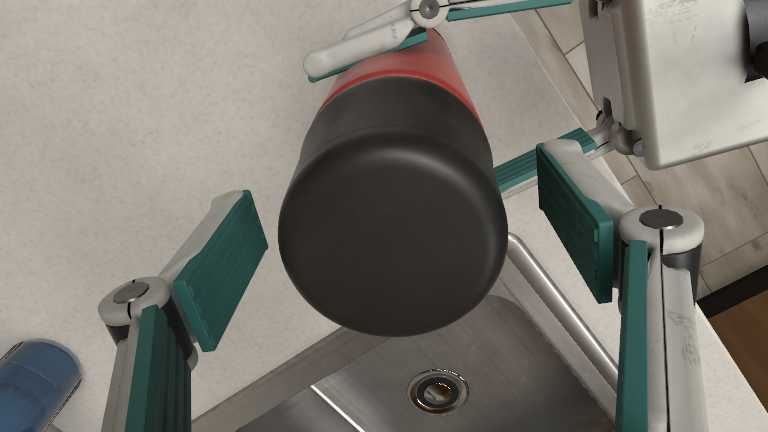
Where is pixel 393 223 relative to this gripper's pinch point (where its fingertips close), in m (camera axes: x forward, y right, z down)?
(-0.028, -0.001, 0.003)

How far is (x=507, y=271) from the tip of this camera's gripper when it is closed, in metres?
0.308

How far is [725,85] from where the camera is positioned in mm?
217

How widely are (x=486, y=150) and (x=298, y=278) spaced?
76 mm

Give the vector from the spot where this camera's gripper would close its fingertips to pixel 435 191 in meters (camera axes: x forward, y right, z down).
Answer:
(-0.032, 0.011, -0.006)

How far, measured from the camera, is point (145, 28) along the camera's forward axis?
37.9cm

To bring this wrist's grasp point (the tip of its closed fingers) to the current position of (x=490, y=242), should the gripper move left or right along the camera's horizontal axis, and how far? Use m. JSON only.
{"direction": "right", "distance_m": 0.027}

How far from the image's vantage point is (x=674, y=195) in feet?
4.584

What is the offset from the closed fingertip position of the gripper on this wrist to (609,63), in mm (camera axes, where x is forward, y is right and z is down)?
(59, 97, -68)

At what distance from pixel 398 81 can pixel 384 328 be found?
0.281 ft

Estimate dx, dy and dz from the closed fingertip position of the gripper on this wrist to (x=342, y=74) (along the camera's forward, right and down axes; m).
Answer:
(0.065, -0.022, -0.064)

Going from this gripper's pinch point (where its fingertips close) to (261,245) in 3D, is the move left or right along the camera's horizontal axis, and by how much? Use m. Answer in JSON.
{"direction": "left", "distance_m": 0.047}

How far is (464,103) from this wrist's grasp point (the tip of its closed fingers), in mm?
53

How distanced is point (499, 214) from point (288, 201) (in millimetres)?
59

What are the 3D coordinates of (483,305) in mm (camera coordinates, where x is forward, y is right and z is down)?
(685, 131, 118)

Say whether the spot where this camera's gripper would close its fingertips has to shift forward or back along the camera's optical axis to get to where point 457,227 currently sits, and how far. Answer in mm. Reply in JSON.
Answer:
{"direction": "back", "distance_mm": 28}

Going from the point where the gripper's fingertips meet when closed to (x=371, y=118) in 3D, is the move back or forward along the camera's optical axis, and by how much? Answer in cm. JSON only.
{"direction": "back", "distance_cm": 2.1}

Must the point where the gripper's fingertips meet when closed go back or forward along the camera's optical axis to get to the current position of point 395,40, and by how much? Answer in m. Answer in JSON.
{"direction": "forward", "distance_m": 0.058}

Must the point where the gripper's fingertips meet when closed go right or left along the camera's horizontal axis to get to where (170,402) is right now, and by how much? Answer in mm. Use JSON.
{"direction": "left", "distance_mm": 48}

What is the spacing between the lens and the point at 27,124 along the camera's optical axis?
1.365 ft
